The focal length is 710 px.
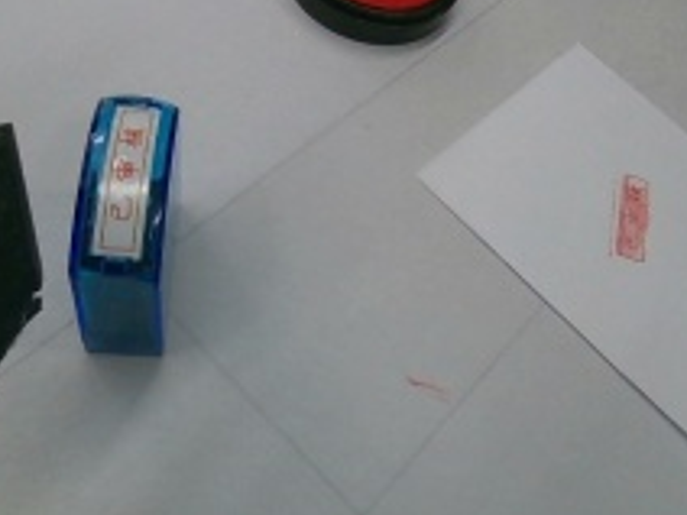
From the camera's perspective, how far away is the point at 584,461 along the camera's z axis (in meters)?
0.208

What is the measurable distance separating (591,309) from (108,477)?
15.4 centimetres

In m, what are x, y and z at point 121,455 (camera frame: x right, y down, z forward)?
(-0.056, 0.050, 0.180)

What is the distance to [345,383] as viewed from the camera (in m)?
0.201

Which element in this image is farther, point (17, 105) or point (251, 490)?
point (17, 105)

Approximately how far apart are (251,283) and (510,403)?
0.084 metres

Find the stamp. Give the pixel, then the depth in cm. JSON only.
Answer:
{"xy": [124, 225], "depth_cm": 14.7}

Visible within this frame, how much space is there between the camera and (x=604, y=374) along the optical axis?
0.729 ft

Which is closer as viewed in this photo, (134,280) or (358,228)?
(134,280)

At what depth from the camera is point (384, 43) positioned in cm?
25.9

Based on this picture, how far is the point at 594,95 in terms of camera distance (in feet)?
0.896

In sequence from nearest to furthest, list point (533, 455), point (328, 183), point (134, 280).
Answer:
point (134, 280), point (533, 455), point (328, 183)

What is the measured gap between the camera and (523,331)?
222 millimetres

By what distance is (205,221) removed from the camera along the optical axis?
212 millimetres

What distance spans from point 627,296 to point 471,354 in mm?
62

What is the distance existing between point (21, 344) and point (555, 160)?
0.186 meters

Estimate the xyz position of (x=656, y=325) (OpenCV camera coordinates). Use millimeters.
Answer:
(103, 22, 234)

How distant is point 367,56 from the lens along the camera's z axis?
0.255 metres
